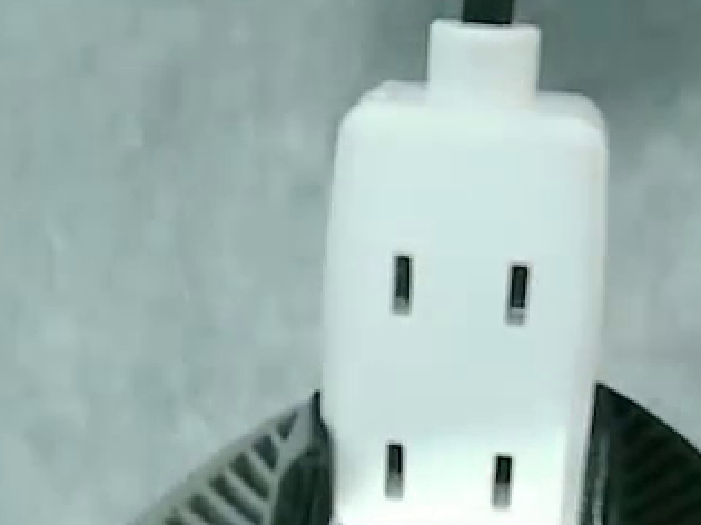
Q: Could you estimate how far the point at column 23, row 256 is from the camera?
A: 0.193 meters
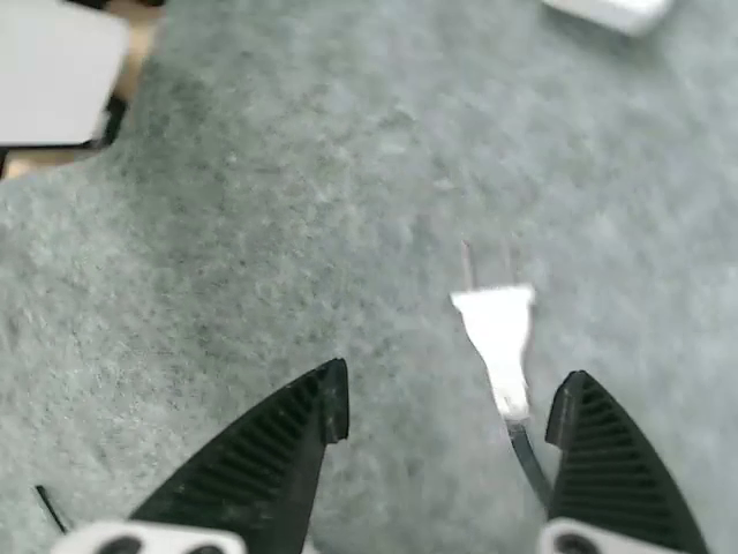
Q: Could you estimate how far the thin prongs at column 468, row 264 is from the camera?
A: 0.173 meters
